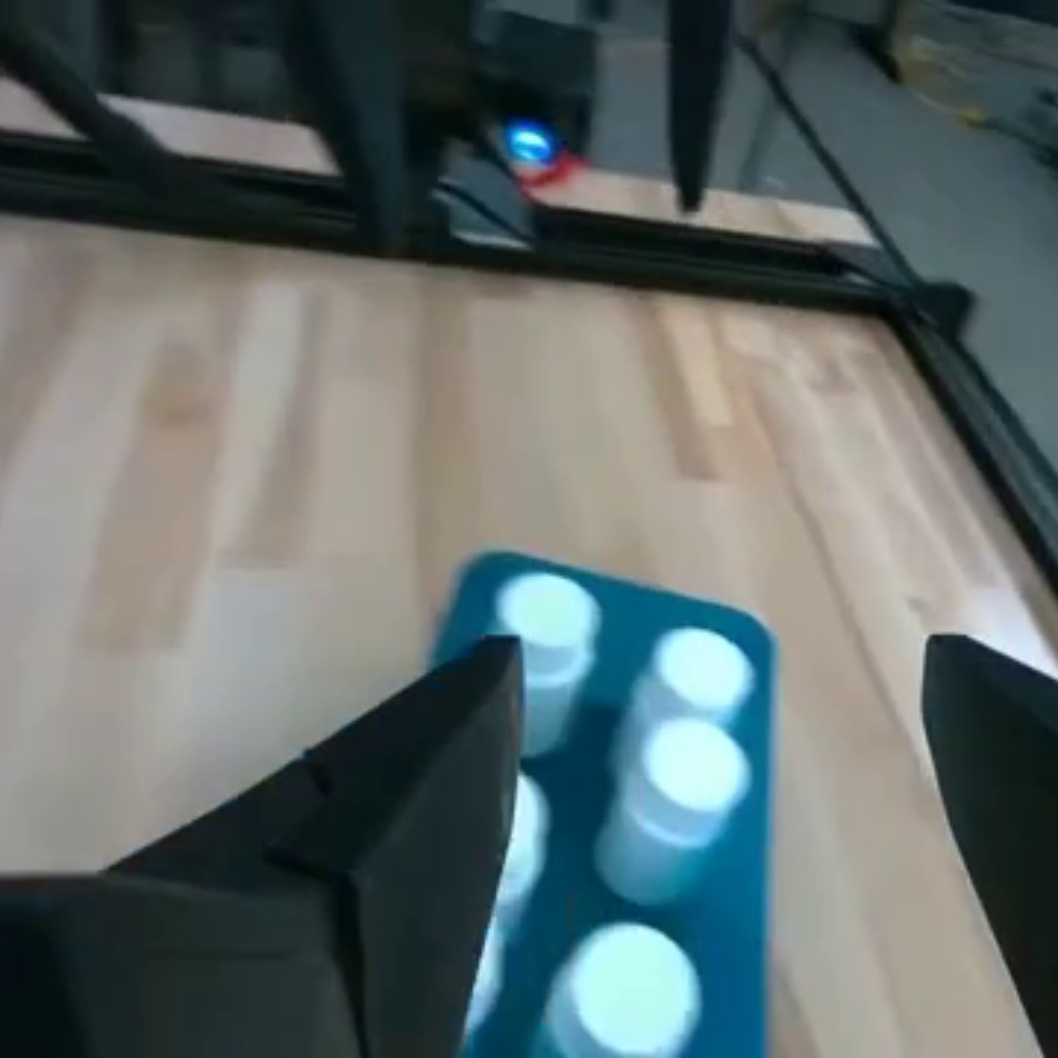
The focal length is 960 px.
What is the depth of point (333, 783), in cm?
7.2
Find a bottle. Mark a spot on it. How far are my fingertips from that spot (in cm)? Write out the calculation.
Where the fingertips would meet: at (745, 688), depth ≈ 10.9 cm
Bottle: at (683, 783), depth ≈ 31.6 cm
Forward = object depth − fingertip depth = 31.6 − 10.9 = 20.7 cm
Right of the fingertips ≈ 0.0 cm
Down from the fingertips ≈ 6.6 cm
Total distance = √(forward² + right² + down²) = √(20.7² + 0.0² + 6.6²) = 21.7 cm
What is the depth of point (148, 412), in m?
0.484
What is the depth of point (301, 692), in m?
0.390
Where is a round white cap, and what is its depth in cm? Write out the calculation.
Position in the image: (624, 1003)
Edge pixels: (559, 990), (697, 990)
Apparent size = 697 − 559 = 138 px
Actual size ≈ 3.9 cm
Depth = focal length × actual size / apparent size = 960 × 3.9 / 138 = 27.1 cm
